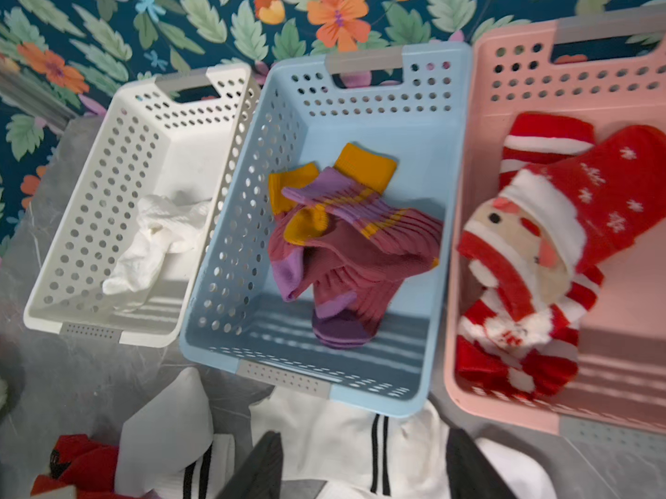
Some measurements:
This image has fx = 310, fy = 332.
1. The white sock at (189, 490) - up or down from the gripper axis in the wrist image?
down
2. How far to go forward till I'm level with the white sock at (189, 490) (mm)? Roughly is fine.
117
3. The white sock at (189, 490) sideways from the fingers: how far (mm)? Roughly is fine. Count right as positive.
-161
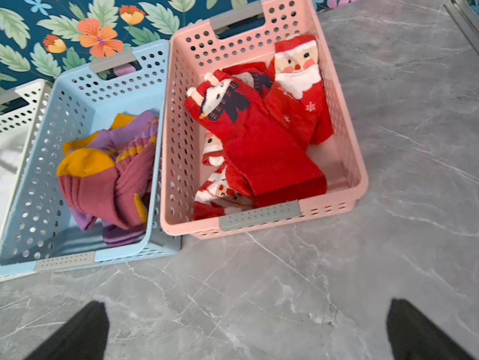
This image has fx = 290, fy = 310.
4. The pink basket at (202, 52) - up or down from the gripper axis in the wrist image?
up
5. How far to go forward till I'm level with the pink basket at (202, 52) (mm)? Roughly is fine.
420
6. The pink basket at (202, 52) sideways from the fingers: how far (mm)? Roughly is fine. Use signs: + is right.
-64
